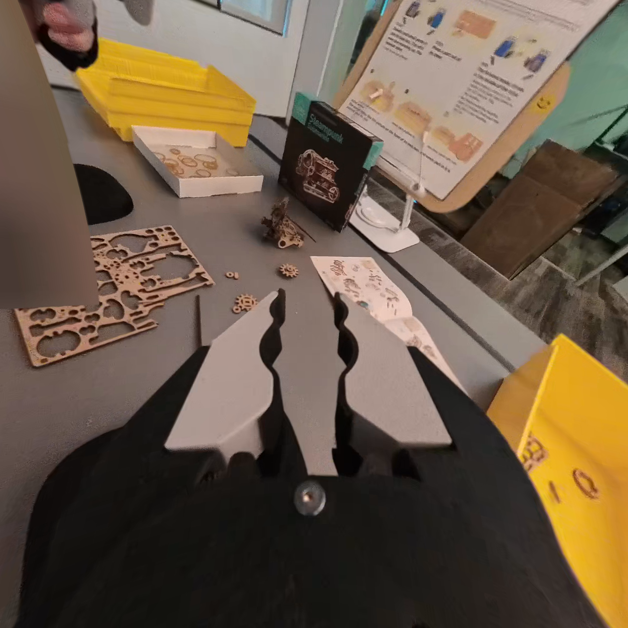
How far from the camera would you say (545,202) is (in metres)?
2.094

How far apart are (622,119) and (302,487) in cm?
756.7

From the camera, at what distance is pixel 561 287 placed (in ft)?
9.233

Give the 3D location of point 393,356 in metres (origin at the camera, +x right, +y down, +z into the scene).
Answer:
(0.027, 0.014, 0.089)

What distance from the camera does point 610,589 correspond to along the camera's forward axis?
0.271 metres

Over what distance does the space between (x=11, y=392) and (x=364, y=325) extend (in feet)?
0.965

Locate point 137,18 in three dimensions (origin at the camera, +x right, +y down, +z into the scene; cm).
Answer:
(-15.0, -25.0, 22.3)

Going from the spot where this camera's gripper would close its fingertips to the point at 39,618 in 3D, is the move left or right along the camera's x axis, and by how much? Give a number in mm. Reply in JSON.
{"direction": "left", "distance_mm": 40}

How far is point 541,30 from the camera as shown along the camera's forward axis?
35.7 centimetres

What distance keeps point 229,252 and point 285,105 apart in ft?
12.433

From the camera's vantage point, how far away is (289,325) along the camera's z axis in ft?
1.157

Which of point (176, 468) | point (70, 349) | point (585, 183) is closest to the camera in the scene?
point (176, 468)

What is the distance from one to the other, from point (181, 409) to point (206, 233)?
39.6cm

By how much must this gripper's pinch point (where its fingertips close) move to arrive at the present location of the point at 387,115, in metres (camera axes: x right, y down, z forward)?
(0.136, -0.349, 0.326)

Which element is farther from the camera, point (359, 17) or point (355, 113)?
point (359, 17)

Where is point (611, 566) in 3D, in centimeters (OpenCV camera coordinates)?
(32.4, 27.4, 28.6)

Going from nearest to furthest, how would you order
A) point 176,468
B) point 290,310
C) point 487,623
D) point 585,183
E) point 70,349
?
point 487,623
point 176,468
point 70,349
point 290,310
point 585,183

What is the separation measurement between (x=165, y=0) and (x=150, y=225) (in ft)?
9.747

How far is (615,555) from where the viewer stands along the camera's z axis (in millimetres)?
296

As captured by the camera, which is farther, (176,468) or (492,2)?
(492,2)

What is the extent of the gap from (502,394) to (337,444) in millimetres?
262

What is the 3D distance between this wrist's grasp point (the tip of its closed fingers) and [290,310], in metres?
0.219

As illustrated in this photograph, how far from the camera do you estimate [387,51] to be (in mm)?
469

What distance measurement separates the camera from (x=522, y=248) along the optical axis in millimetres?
2287

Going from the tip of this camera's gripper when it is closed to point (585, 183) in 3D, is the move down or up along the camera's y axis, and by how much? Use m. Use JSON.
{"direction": "up", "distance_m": 0.927}

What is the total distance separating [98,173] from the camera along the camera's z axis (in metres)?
0.391
